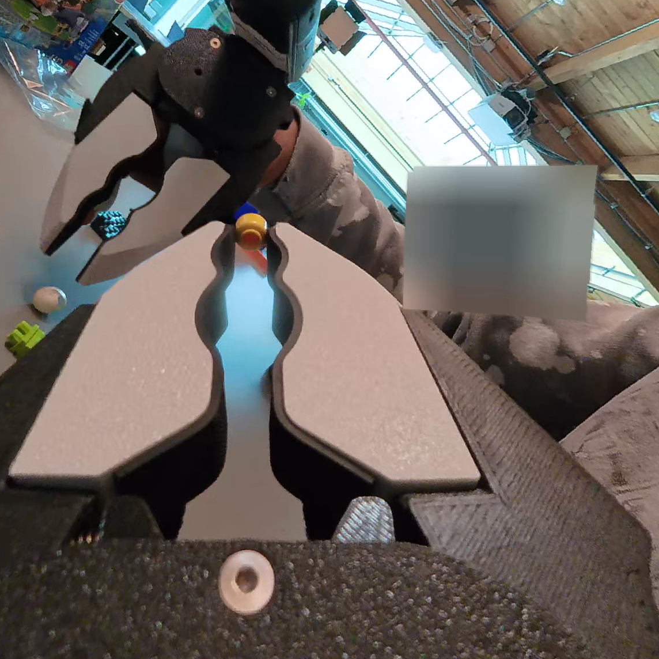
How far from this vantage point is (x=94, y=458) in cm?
6.3

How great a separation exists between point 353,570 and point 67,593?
0.030 metres

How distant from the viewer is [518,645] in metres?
0.054

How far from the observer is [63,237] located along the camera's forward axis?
20.5 cm

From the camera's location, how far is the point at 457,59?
16.068ft

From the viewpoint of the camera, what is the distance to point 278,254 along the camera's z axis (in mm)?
111

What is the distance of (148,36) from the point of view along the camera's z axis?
2962mm

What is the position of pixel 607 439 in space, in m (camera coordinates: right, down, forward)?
(0.171, 0.065, 0.349)

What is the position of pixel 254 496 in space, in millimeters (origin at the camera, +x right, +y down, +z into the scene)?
(-47, 91, 275)

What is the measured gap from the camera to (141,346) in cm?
8.0

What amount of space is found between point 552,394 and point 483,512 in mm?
382

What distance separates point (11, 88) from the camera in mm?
355

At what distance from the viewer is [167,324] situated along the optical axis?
0.086 metres

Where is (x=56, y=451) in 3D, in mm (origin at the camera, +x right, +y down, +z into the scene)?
(-39, 17, 63)
